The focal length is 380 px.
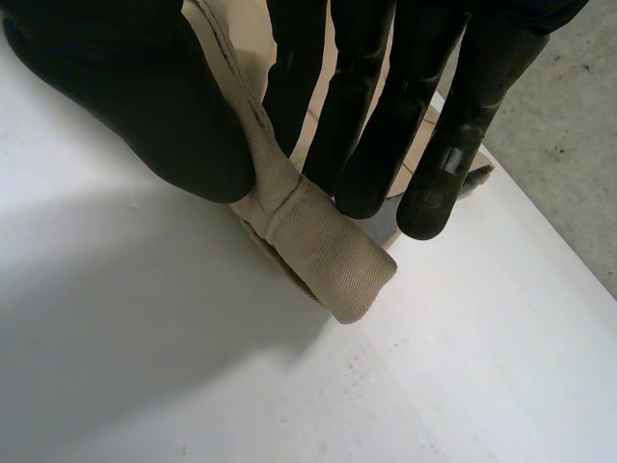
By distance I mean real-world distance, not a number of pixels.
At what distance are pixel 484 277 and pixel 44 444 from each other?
0.996 ft

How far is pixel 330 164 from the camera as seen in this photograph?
0.137 meters

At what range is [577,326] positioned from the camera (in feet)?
1.242

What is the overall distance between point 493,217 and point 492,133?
267 mm

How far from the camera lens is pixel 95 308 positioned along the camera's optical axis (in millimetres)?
120

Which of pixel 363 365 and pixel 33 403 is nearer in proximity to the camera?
pixel 33 403

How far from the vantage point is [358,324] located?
0.187 m

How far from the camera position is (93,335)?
0.380 feet

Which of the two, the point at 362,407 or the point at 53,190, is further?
the point at 362,407

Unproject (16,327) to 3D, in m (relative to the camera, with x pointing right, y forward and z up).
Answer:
(-0.081, 0.106, -0.028)

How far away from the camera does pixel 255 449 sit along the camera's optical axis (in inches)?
4.88

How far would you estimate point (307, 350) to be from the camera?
15.9 cm

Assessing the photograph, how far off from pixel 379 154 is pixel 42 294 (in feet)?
0.365

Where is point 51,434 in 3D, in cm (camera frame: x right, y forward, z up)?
(-6.6, 9.8, -5.3)

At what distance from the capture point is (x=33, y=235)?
12.1 centimetres

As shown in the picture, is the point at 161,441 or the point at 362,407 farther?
the point at 362,407

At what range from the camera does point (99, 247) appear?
132 mm

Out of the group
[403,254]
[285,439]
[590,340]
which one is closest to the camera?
[285,439]

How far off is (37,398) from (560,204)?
0.676 meters

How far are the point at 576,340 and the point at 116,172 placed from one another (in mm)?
406

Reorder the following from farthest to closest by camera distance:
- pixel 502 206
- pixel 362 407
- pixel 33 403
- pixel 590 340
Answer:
1. pixel 502 206
2. pixel 590 340
3. pixel 362 407
4. pixel 33 403

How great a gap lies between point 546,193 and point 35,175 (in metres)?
0.660

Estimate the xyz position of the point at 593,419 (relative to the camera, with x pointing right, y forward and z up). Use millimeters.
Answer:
(215, 281, -143)
